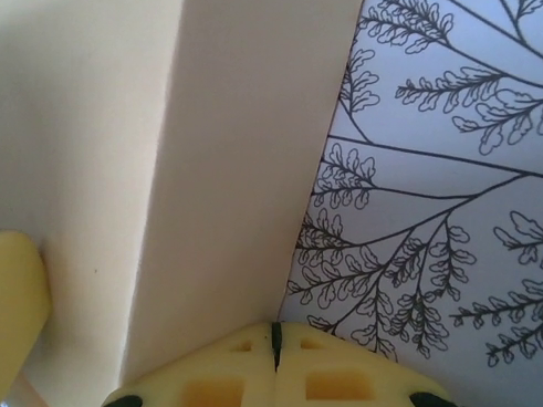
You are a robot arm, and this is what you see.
Seen from the camera, pixel (237, 242) lies at a depth of eight centimetres.
The direct distance between pixel (237, 242) and pixel (493, 280) works out to four centimetres.
Pixel (445, 228) lies at a distance from pixel (395, 39) of about four centimetres.
Pixel (395, 39) appears at a camera distance of eight centimetres.
Looking through the camera, pixel (200, 390) is about seven centimetres away.
Pixel (445, 228) has a depth from the camera of eight centimetres.
The 3D distance between pixel (471, 262) and pixel (347, 150) comes to three centimetres.
Judging by eye, pixel (493, 280) is seven centimetres from the camera.
